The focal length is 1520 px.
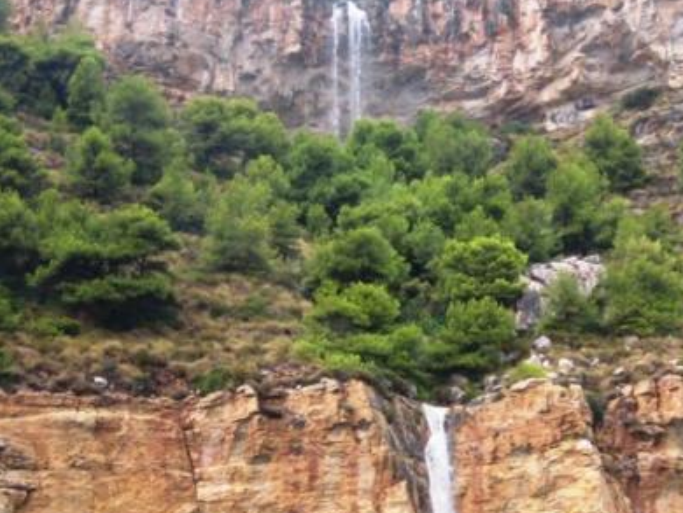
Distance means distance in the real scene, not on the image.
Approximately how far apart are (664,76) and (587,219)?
21.2 metres

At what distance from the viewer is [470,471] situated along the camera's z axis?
3785 centimetres

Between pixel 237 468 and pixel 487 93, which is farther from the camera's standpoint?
pixel 487 93

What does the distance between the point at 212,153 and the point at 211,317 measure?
75.9ft

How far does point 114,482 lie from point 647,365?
13987 millimetres

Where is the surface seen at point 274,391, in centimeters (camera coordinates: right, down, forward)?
(-166, 332, 3749)

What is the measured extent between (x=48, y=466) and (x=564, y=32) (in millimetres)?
49485

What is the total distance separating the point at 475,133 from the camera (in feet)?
228

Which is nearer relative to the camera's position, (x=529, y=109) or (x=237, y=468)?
(x=237, y=468)

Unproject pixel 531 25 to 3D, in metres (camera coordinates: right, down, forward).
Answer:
(9.88, -11.98, 79.72)

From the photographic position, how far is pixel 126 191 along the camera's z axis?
55.9m

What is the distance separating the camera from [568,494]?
36088 mm

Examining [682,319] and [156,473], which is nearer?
[156,473]

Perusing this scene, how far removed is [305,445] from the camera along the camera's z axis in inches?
1445

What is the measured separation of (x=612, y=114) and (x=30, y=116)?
2730 centimetres

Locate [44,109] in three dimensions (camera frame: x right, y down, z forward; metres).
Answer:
(-12.55, -6.19, 65.86)

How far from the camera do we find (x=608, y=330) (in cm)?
4475

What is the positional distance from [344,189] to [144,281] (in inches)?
753

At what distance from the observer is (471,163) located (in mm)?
67128

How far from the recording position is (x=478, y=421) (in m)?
38.3

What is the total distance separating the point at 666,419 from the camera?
3736 centimetres

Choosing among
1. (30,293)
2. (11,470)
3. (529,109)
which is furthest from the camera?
(529,109)

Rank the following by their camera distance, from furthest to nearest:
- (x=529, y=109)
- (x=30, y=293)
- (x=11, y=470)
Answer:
(x=529, y=109)
(x=30, y=293)
(x=11, y=470)
